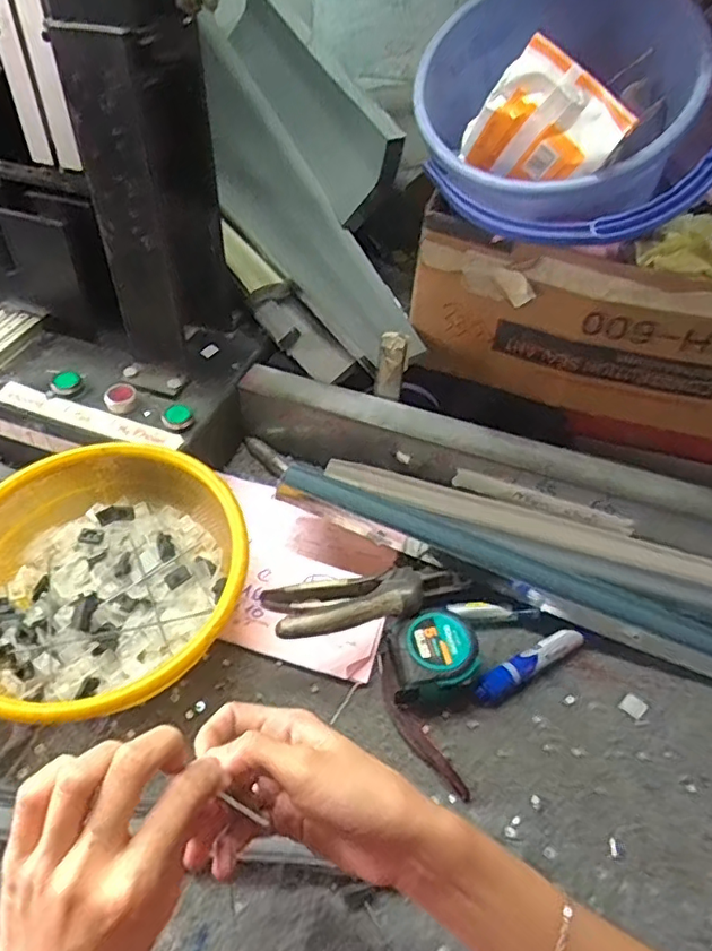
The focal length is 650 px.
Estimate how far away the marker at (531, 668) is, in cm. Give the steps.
Edge pixels: (476, 699), (578, 632)
True size parallel to the image plane ≈ 9.7 cm
Size in pixels = √((578 − 476)² + (699 − 632)²) = 122 px
Depth = focal length × true size / size in pixels = 650 × 9.7 / 122 = 51.7 cm
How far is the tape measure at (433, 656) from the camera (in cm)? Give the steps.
Edge pixels: (388, 650), (480, 651)
True size parallel to the image plane ≈ 7.2 cm
Size in pixels = √((480 − 388)² + (651 − 650)²) = 92 px
Depth = focal length × true size / size in pixels = 650 × 7.2 / 92 = 50.9 cm
